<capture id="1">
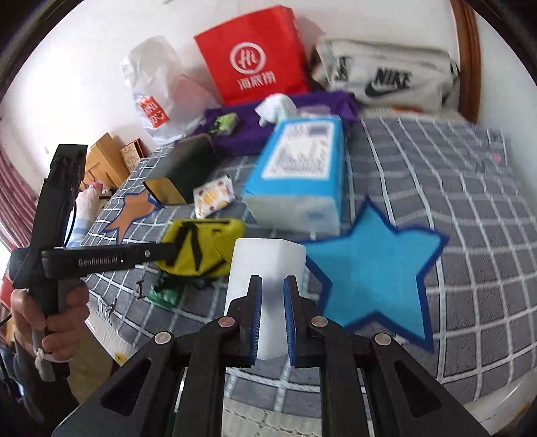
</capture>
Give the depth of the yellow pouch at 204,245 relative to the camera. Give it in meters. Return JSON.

{"estimate_m": 0.211}

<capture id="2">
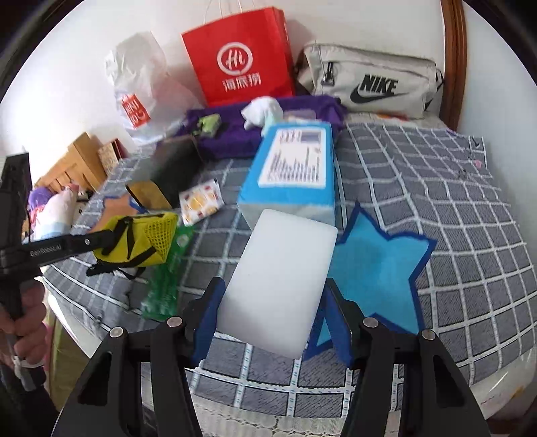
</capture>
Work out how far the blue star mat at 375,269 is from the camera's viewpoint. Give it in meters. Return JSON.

{"estimate_m": 0.174}

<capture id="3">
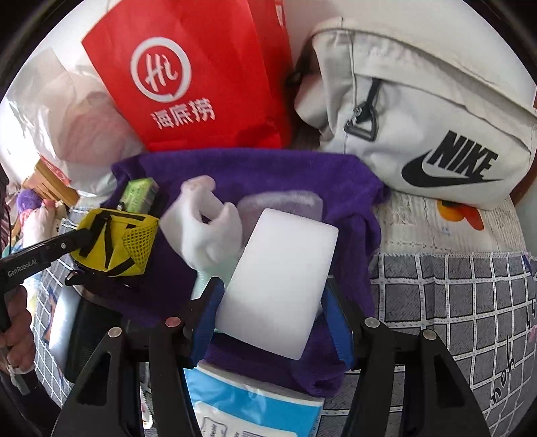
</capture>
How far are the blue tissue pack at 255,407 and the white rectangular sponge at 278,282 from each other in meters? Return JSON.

{"estimate_m": 0.075}

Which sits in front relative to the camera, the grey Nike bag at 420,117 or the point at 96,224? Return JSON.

{"estimate": "grey Nike bag at 420,117"}

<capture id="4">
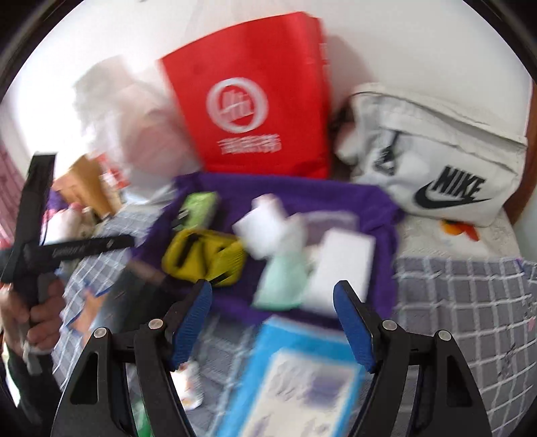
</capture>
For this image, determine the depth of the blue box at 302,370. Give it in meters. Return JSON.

{"estimate_m": 0.126}

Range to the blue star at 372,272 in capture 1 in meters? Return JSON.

{"estimate_m": 0.161}

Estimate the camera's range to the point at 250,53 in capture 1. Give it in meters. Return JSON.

{"estimate_m": 0.348}

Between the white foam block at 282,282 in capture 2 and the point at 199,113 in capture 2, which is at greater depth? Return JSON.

{"estimate": "point at 199,113 in capture 2"}

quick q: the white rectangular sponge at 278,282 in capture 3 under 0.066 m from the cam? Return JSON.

{"estimate": false}

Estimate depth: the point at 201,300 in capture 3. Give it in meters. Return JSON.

{"estimate_m": 0.086}

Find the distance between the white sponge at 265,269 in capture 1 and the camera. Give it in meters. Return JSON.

{"estimate_m": 0.124}

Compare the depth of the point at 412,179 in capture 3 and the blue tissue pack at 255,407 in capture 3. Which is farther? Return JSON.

{"estimate": "point at 412,179 in capture 3"}

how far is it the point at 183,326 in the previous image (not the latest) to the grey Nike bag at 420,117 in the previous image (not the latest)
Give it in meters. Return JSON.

{"estimate_m": 0.222}

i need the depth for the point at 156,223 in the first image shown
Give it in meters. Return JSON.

{"estimate_m": 0.300}

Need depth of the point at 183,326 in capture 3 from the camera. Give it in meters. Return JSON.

{"estimate_m": 0.069}

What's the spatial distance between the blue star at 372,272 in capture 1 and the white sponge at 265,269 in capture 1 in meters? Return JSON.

{"estimate_m": 0.099}

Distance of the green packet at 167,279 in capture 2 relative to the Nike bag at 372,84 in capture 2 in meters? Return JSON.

{"estimate_m": 0.516}

